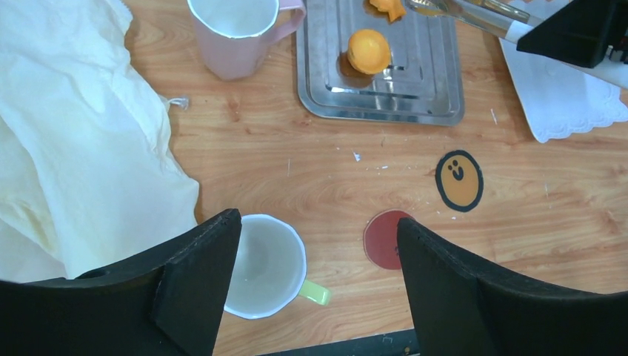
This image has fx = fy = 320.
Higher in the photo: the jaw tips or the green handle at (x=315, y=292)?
The jaw tips
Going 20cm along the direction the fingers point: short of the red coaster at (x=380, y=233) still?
No
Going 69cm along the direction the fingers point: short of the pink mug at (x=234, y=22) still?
No
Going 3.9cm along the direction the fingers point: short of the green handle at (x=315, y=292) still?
Yes
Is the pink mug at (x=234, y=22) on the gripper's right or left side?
Left
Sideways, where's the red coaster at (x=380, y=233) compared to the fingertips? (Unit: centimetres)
Right 7.7cm
